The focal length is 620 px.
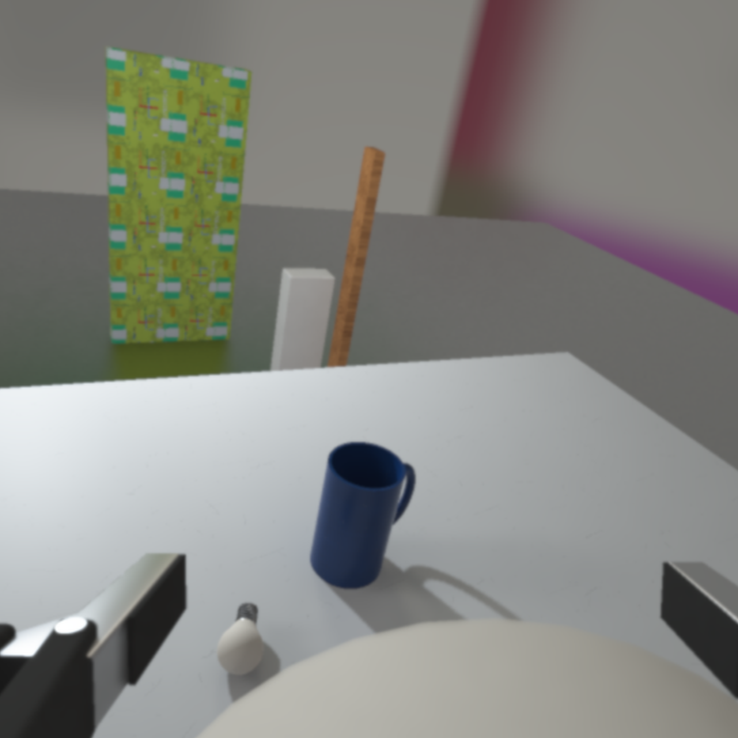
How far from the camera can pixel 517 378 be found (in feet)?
3.317

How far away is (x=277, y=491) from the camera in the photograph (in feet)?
2.166

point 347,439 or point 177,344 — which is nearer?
point 347,439

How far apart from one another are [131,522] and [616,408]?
739 mm

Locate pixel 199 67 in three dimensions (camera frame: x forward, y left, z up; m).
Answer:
(2.213, 0.610, 1.084)

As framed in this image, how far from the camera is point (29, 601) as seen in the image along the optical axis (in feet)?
1.608

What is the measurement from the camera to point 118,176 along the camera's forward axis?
2.275 metres

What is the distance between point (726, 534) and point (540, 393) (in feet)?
1.075

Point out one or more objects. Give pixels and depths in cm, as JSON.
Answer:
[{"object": "bulb", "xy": [241, 642], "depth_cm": 45.5}, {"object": "mug", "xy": [359, 513], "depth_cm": 51.8}]

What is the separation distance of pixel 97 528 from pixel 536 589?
42.2 centimetres

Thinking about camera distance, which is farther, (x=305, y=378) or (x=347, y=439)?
(x=305, y=378)

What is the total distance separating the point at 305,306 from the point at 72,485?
147.9 centimetres

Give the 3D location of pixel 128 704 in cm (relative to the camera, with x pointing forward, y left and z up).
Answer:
(43.3, 16.9, -23.6)

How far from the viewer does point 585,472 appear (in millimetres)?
801

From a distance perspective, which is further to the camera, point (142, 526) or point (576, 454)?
point (576, 454)

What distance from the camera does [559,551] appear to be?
65.7 cm

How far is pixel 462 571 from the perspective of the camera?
0.605 m

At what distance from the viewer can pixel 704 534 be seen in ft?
2.393
